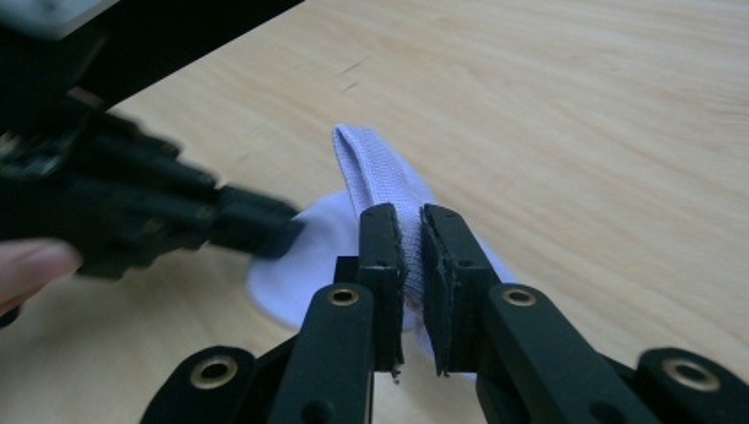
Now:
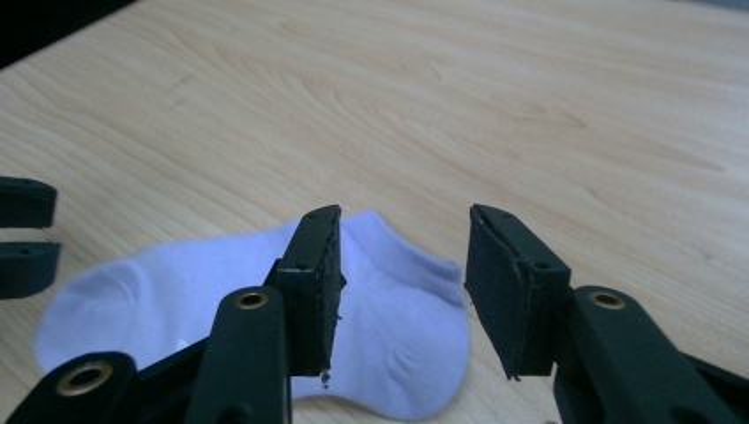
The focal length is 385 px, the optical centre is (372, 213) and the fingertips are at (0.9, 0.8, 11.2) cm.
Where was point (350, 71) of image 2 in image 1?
[516, 61]
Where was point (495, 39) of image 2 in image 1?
[679, 31]
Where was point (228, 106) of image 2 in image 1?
[397, 90]
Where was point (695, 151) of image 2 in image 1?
out of view
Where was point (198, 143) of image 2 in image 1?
[373, 121]
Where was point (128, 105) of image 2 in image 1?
[305, 86]
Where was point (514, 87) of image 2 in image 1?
[710, 79]
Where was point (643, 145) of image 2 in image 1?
out of view
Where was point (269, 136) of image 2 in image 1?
[441, 118]
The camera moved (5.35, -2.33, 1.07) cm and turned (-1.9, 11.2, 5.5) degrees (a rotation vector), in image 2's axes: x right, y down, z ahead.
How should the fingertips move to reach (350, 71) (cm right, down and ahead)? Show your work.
In image 1: (516, 61)
Lens distortion: small
With the camera's turn undone = (516, 61) rotated by (1.9, -11.2, -5.5) degrees = (422, 45)
Parallax in x = 422 − 350 = 72 px
Pixels from centre = 422 − 372 = 50 px
Depth = (focal length × move right − pixels from centre × move ahead) / parallax = (385 × 5.35 − 50 × 1.07) / 72 = (2059.75 − 53.5) / 72 = 2006.25 / 72 = 27.9 cm
Right of the camera = (x − centre x) × depth / focal length = (350 − 372) × 27.9 / 385 = -1.6 cm
Down from the camera = (y − centre y) × depth / focal length = (71 − 213) × 27.9 / 385 = -10.3 cm
From the fingertips = (right, down, depth) − fingertips = (-1.6, -10.3, 27.9) − (0.9, 0.8, 11.2) = (-2.5, -11.1, 16.7) cm
If I closed now, would that point be between the fingertips? no
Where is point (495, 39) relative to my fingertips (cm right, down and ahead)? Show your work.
In image 1: (679, 31)
Lens distortion: small
With the camera's turn undone = (679, 31) rotated by (1.9, -11.2, -5.5) degrees = (559, 15)
Parallax in x = 559 − 495 = 64 px
Pixels from centre = 559 − 372 = 187 px
Depth = (focal length × move right − pixels from centre × move ahead) / parallax = (385 × 5.35 − 187 × 1.07) / 64 = (2059.75 − 200.09) / 64 = 1859.66 / 64 = 29.1 cm
Right of the camera = (x − centre x) × depth / focal length = (495 − 372) × 29.1 / 385 = 9.3 cm
Down from the camera = (y − centre y) × depth / focal length = (39 − 213) × 29.1 / 385 = -13.2 cm
From the fingertips = (right, down, depth) − fingertips = (9.3, -13.2, 29.1) − (0.9, 0.8, 11.2) = (8.4, -14.0, 17.9) cm
If I closed now, would that point be between the fingertips? no
